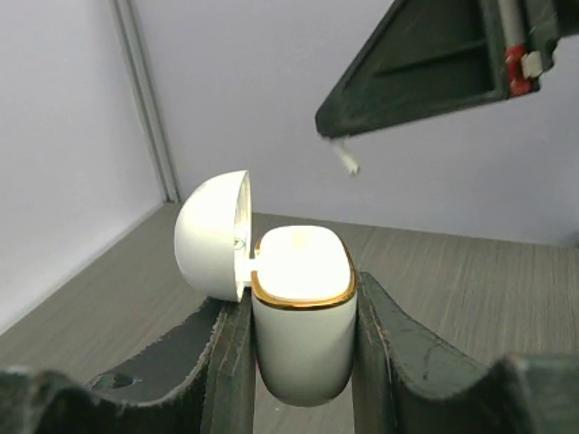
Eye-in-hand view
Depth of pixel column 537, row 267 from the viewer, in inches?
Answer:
27.1 inches.
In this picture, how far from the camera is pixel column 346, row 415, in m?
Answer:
0.524 metres.
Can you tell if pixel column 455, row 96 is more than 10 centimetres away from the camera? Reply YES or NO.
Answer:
YES
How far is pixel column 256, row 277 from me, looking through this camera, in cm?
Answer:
Somewhere near 12.0 centimetres.
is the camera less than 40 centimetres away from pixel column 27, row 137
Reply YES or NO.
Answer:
NO
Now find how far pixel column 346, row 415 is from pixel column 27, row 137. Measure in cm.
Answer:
Close to 58.5 centimetres.
